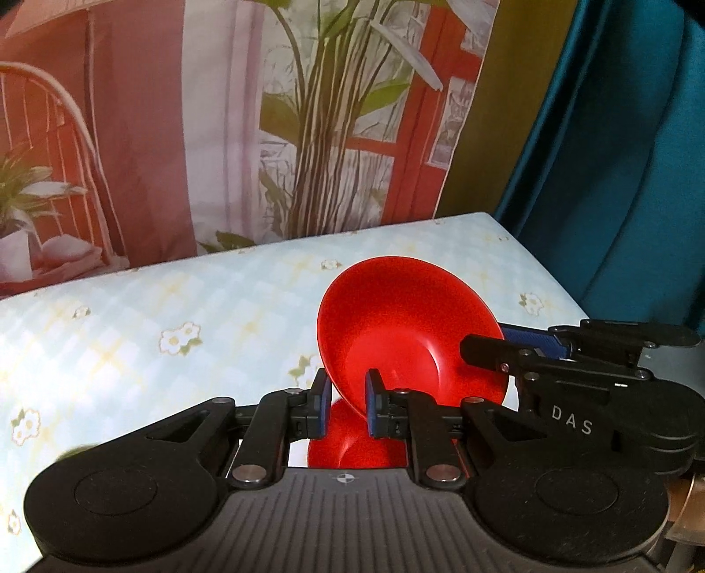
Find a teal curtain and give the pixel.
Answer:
[616, 154]

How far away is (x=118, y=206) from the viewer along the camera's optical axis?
1.136ft

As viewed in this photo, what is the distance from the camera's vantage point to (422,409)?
92mm

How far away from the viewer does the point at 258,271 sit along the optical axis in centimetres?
37.8

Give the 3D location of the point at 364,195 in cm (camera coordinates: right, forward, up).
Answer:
(2.7, 46.9, 15.0)

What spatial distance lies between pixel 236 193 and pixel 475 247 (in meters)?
0.36

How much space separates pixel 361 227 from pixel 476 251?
7.15 inches

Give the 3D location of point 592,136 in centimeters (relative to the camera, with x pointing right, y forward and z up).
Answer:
(39.5, 37.1, 25.9)

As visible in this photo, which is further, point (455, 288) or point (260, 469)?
point (455, 288)

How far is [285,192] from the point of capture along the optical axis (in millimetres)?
432

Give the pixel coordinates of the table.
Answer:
[131,317]

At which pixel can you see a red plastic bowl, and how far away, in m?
(396,326), 0.219 m

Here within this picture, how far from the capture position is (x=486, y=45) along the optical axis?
33.1 cm

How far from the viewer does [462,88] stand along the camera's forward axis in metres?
0.38

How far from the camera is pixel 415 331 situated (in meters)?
0.22

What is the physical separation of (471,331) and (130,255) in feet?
1.50

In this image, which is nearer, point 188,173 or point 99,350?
point 99,350

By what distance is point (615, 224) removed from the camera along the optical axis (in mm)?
345

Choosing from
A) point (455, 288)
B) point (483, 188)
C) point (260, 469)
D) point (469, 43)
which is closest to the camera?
point (260, 469)

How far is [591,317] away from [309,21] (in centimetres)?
56.2
